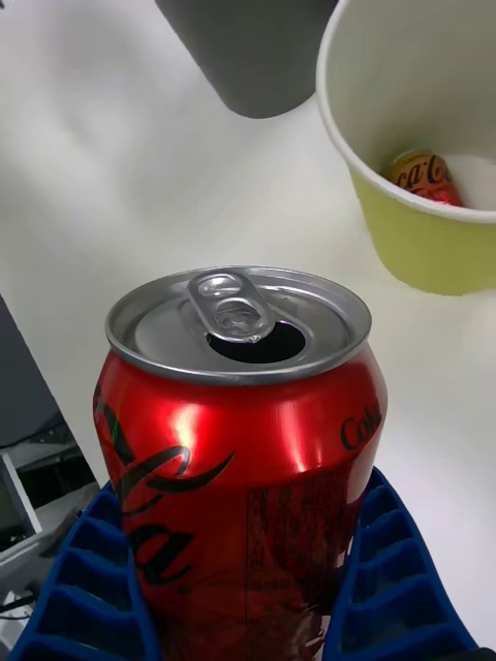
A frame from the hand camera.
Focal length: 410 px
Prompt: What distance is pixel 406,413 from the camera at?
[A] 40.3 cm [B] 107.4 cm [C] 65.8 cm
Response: [A]

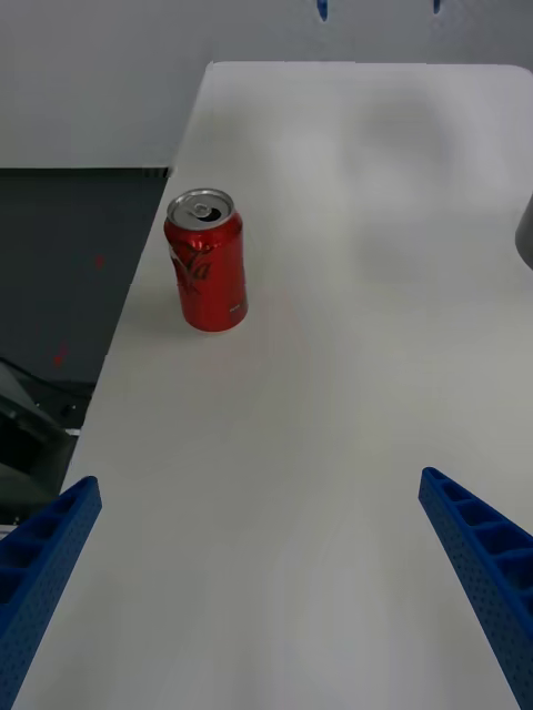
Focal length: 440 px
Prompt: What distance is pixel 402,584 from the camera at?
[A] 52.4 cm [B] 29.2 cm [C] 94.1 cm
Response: [B]

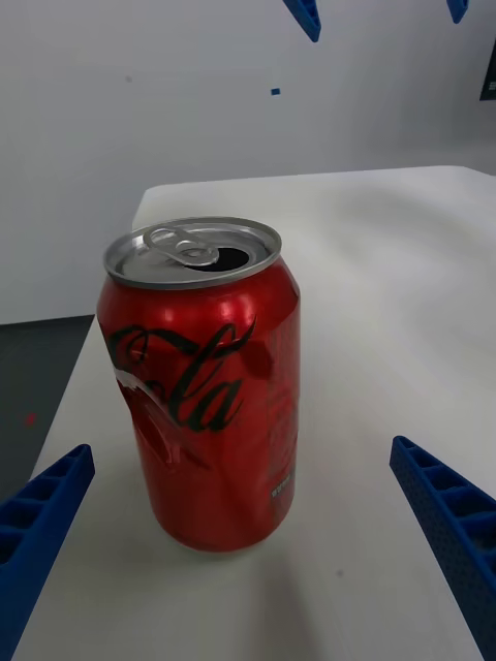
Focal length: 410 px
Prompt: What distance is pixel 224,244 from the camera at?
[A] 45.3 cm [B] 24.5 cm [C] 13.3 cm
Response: [C]

